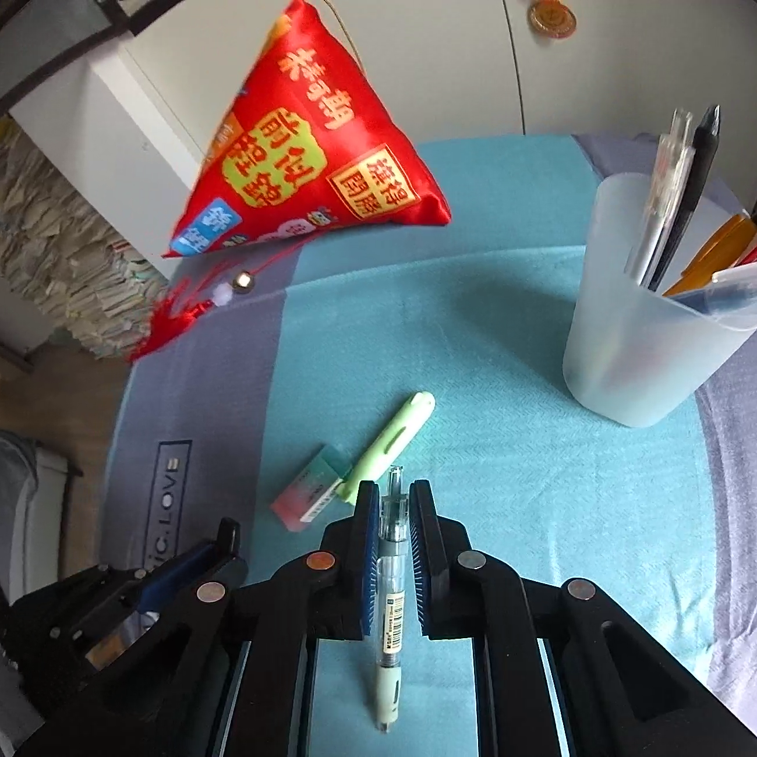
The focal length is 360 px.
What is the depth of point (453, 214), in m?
0.238
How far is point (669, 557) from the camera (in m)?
0.119
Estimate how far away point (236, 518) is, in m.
0.191
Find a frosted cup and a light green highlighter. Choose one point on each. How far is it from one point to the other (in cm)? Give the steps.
Frosted cup: at (639, 350), depth ~ 10.1 cm
Light green highlighter: at (416, 411), depth ~ 17.4 cm
Offset in the image plane ~ 7.6 cm
Depth offset = 17.4 - 10.1 = 7.3 cm
Total distance = sqrt(offset in the image plane**2 + depth offset**2) = sqrt(7.6**2 + 7.3**2) = 10.5 cm
